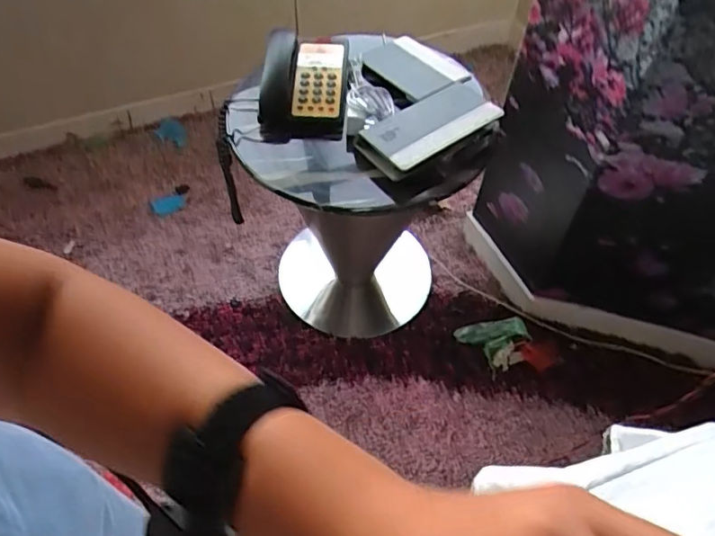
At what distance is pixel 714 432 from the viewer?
74.2cm

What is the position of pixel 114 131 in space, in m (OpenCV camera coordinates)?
(-0.684, -0.384, 1.521)

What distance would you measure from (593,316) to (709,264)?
10.20 inches

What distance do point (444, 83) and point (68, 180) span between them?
40.06 inches

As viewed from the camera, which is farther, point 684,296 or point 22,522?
point 684,296

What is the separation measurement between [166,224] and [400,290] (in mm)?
624

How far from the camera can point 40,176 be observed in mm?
1436

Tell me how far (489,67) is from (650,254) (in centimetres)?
124.0

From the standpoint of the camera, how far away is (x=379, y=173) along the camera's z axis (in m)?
0.917

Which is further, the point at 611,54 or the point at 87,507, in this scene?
the point at 611,54

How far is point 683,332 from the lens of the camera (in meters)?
1.247

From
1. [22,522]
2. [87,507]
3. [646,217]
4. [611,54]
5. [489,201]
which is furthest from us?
[489,201]

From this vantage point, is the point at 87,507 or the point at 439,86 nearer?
the point at 87,507

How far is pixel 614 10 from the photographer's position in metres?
0.872

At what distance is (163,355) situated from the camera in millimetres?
248

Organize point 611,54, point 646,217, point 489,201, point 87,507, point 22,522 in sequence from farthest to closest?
point 489,201
point 646,217
point 611,54
point 87,507
point 22,522

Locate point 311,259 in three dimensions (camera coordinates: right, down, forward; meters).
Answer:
(-0.156, -0.029, 1.858)

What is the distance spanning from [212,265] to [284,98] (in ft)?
1.821

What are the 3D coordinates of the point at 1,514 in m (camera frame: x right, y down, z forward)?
(-0.238, 0.165, 0.357)

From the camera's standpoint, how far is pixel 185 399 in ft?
0.756

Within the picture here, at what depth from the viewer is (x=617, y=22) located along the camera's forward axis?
86.9cm

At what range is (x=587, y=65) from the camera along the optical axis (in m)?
0.948

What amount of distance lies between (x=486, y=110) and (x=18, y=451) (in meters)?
0.801
